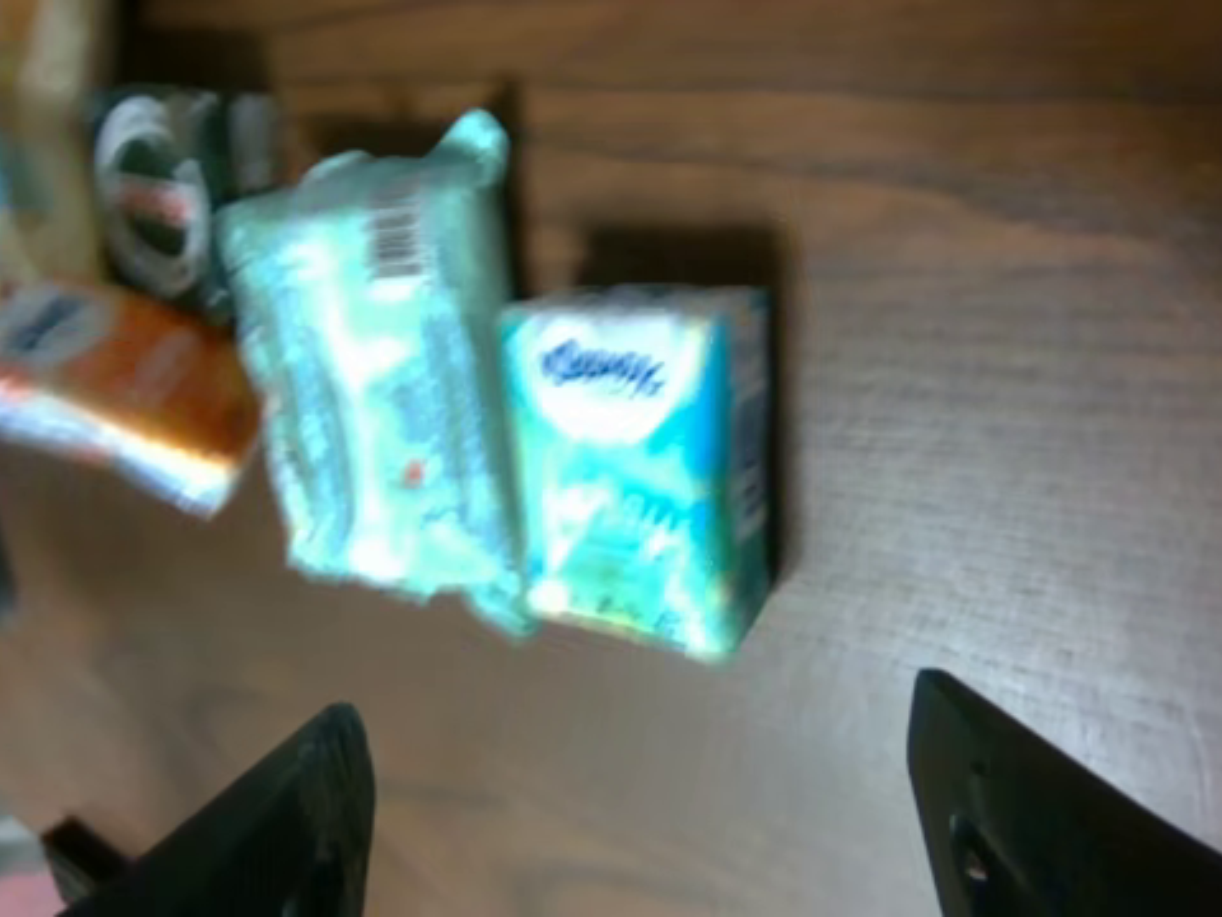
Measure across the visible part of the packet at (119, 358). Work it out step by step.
Actual size ~ 5.1 cm
Opposite edges: (83, 459), (141, 299)
Size in pixels = sqrt((141 - 83)**2 + (459 - 299)**2) = 170 px
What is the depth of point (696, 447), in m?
0.16
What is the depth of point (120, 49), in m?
0.26
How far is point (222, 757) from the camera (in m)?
0.40
